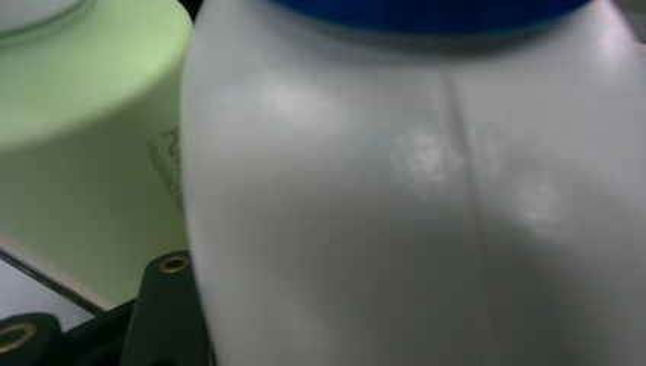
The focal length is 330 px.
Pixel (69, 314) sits 21.6 centimeters from the camera.
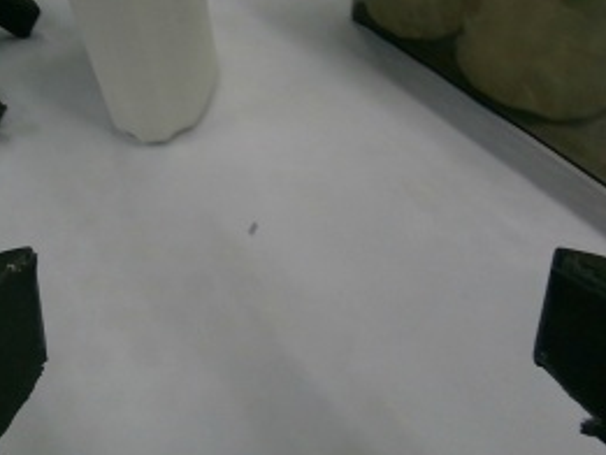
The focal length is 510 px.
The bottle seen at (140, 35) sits 20.1 centimeters from the camera.
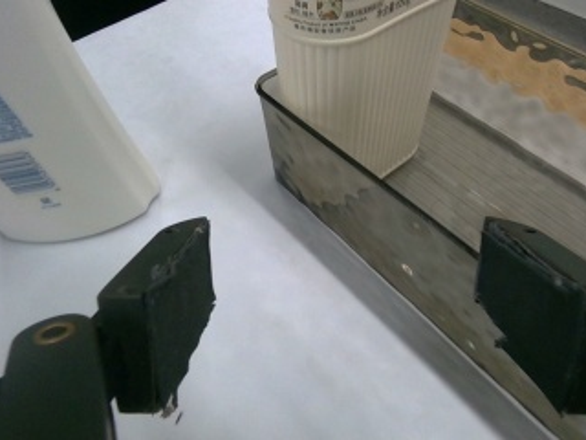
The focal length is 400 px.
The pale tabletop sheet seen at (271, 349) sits 21.1 centimeters from the camera.
